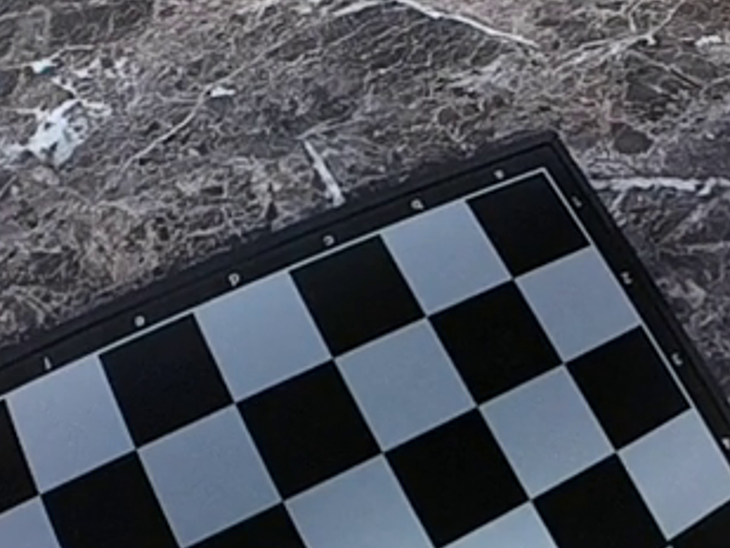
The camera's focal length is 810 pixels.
### The point at 124,140: how much farther than the point at 631,362 in centimetres? No need to be exact.
Around 4 cm

### Please determine how far apart the point at 124,140 and the point at 631,362 are. (Unit: centimetres) No need to be exact.
Around 19 cm

### Is distance camera to the point at 168,1 smaller than 20 cm? Answer yes or no.
No

### Could you check if the point at 178,133 is closer to the camera than 10 cm? Answer yes or no.
No

### what is distance of the point at 374,509 to the camera
(Unit: centimetres) No need to be exact.
Around 22 cm

